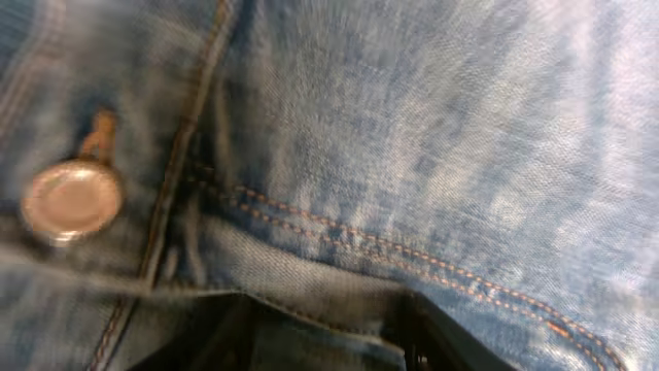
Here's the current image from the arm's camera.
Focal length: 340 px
Query: How far must the end effector move forward until its tips are level with the fabric at x=432, y=155 in meters? Number only.
Result: 0.028
Query: What's the straight-line gap from fingertip to the metal button at x=70, y=198 in meters? Number only.
Result: 0.077
Query: can u tell if the fabric at x=432, y=155 is left or right of gripper
Result: right
